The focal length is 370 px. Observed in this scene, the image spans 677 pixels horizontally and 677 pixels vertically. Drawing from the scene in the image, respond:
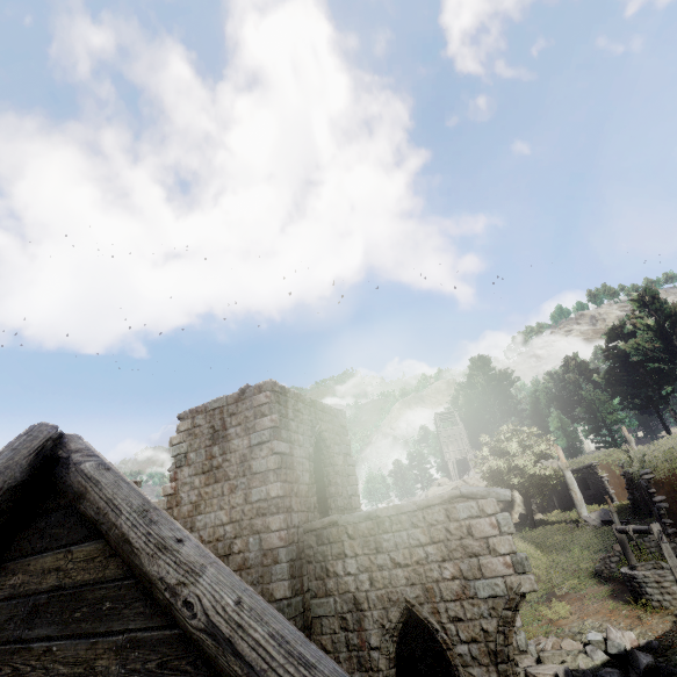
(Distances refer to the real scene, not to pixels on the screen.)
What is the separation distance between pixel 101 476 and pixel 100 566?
2.42 ft

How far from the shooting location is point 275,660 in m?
2.18

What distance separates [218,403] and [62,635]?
407 inches

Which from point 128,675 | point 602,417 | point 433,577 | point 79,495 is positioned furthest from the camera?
point 602,417

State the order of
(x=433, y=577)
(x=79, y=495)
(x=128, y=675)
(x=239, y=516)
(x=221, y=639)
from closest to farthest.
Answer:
(x=221, y=639) < (x=128, y=675) < (x=79, y=495) < (x=433, y=577) < (x=239, y=516)

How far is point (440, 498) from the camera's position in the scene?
10172mm

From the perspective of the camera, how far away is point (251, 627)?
233cm

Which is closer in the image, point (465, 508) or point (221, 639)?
point (221, 639)

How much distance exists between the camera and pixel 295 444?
12.9 metres

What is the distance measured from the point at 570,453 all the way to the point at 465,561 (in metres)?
41.9

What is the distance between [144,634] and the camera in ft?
9.30

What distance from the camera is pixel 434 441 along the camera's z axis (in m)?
70.0

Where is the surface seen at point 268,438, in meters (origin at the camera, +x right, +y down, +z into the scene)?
(-2.22, 3.23, 11.96)

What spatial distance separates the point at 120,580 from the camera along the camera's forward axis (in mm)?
3132

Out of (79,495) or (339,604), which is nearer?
(79,495)

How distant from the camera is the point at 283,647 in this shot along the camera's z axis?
2.23 meters

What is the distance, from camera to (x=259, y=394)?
12804 mm

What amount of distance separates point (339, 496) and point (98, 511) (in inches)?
480

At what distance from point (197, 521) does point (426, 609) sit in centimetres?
726

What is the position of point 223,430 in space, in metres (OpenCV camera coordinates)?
(-3.96, 3.22, 12.95)

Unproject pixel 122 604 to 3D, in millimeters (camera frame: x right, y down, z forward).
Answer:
(-1723, 2134, 3037)

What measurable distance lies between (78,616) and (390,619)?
8819 mm

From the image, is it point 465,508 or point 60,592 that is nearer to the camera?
point 60,592
